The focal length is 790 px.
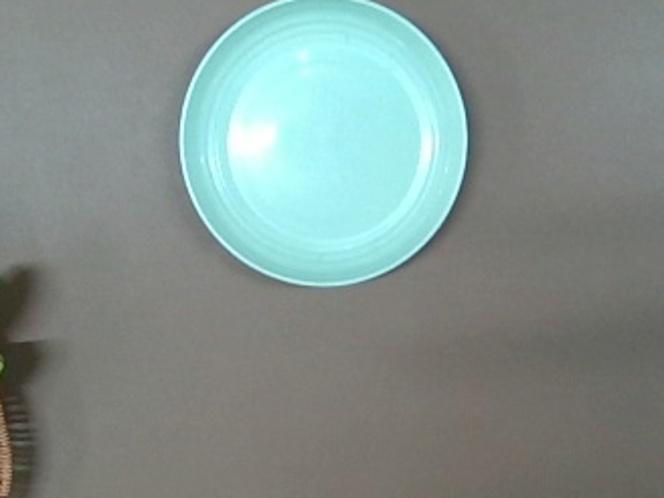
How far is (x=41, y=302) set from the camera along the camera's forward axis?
1.929 feet

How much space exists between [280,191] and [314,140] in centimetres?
4.4

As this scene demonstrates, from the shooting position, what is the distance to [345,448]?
23.43 inches

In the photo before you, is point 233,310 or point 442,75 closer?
point 442,75

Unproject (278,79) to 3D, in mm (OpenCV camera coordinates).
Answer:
(-38, -118, 564)

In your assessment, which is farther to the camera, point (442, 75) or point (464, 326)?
point (464, 326)

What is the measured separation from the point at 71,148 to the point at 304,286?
0.196 m

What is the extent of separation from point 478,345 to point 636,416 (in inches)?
5.31

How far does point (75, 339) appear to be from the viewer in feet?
1.936

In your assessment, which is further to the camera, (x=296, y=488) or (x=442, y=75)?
(x=296, y=488)

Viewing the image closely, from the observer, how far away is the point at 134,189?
57.9 centimetres

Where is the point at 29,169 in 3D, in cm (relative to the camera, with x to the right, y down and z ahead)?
(-22.0, -5.7, 57.8)

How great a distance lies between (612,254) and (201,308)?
307 mm

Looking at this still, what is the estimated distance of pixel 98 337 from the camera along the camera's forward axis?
590mm

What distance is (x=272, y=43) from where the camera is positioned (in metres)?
0.558

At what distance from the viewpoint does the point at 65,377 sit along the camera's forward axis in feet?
1.947

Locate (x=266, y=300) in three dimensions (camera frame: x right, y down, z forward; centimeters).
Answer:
(-4.9, 3.9, 58.5)

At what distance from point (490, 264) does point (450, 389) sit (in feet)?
0.327

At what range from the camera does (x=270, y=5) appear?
54.1cm

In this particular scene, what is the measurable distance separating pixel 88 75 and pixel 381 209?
230 millimetres

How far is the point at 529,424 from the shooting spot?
59.1 centimetres
